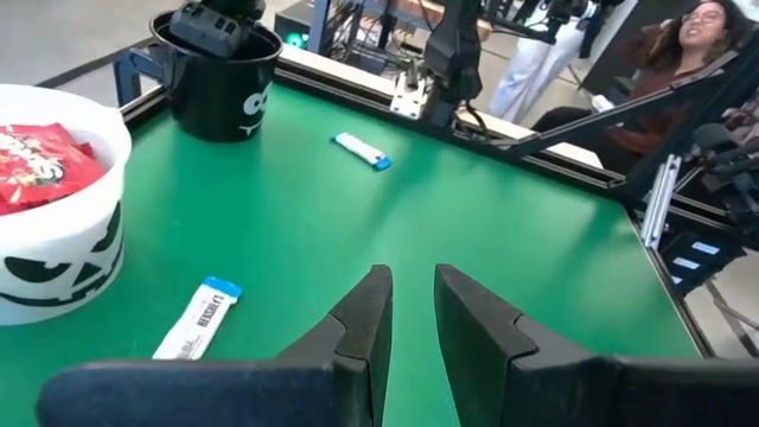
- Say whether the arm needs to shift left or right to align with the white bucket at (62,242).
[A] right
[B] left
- [B] left
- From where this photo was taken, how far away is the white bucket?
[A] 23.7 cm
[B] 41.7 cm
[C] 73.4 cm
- [A] 23.7 cm
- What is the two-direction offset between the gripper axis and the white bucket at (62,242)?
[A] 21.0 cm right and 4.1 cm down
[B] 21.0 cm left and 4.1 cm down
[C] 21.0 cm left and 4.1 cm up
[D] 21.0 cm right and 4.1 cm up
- [B] 21.0 cm left and 4.1 cm down
